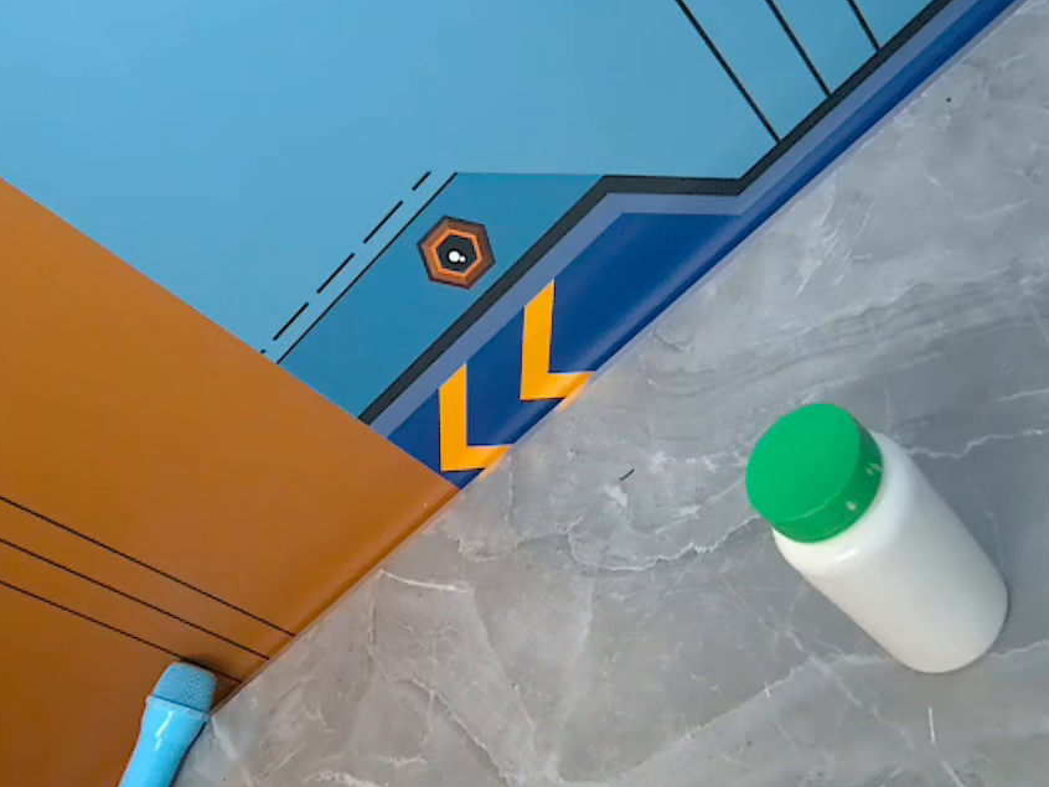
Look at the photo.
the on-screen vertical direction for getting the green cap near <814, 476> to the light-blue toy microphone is down
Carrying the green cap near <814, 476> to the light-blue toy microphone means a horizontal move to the left in the frame.
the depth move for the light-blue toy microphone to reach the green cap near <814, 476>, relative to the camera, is closer
